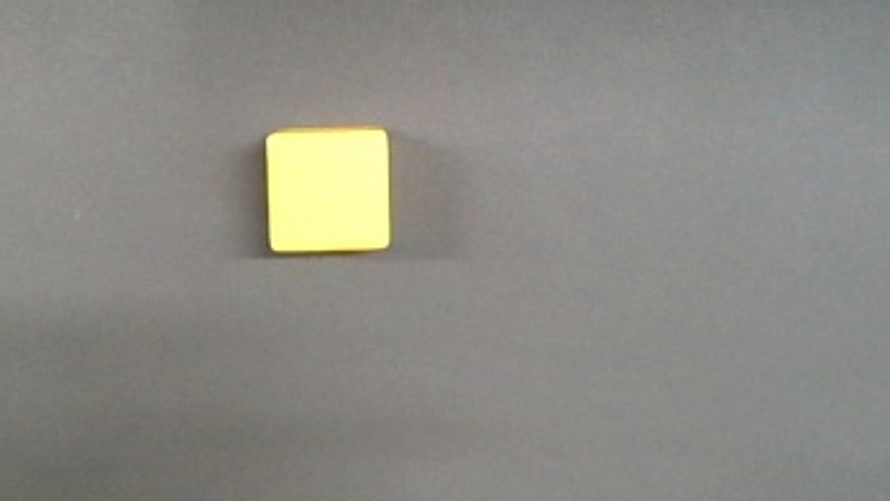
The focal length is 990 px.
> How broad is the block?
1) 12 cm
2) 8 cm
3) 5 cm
3
